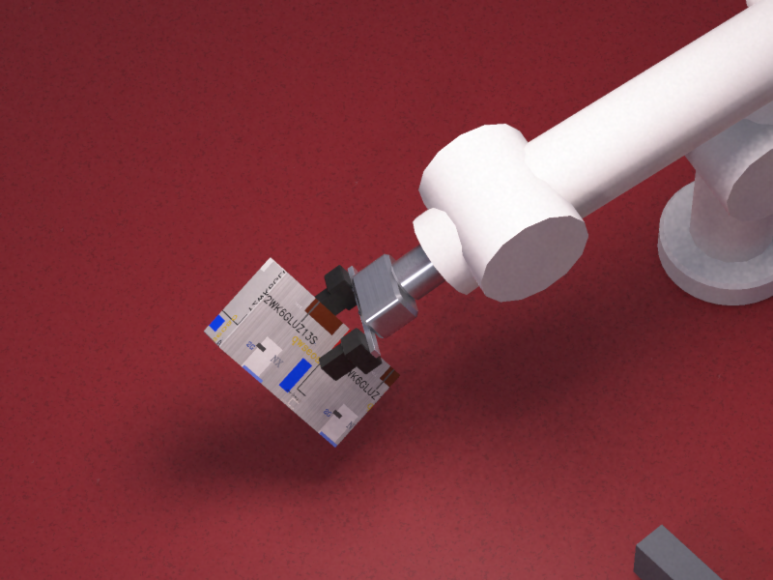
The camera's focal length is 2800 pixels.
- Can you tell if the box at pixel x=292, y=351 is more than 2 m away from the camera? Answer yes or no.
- Yes
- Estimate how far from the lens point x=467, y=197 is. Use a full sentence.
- Seen from the camera, point x=467, y=197 lies at a depth of 2.48 m.
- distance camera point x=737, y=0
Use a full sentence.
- The z-distance from the camera to point x=737, y=0 is 3.01 m.
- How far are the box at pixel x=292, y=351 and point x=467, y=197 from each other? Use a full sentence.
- From the box at pixel x=292, y=351 to point x=467, y=197 it is 0.22 m.
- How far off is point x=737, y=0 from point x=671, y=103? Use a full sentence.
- The 3D distance between point x=671, y=103 and point x=737, y=0 comes to 0.53 m.
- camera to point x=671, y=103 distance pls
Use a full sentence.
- Point x=671, y=103 has a depth from the camera of 2.51 m.
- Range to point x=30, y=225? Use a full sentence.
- Seen from the camera, point x=30, y=225 lies at a depth of 2.85 m.
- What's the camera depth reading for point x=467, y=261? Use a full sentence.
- From the lens, point x=467, y=261 is about 2.49 m away.
